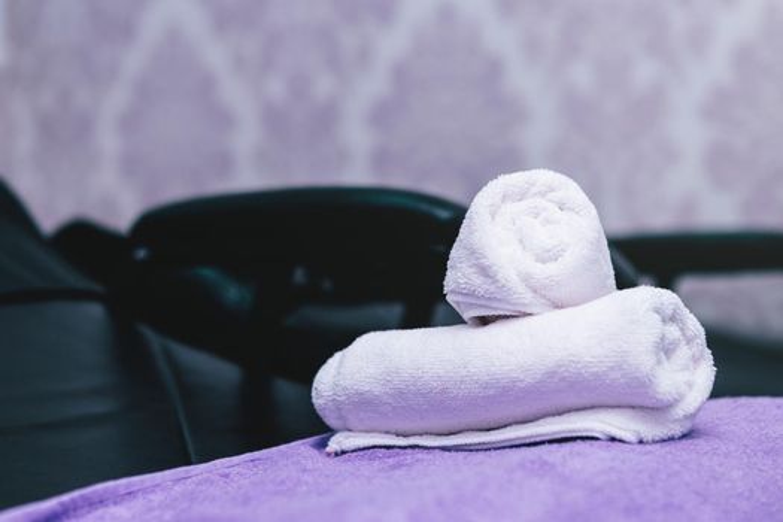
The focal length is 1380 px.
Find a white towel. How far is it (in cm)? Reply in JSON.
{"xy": [522, 379], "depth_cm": 95.6}
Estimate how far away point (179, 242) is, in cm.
123.9
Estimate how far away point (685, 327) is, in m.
0.988
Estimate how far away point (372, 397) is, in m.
1.013
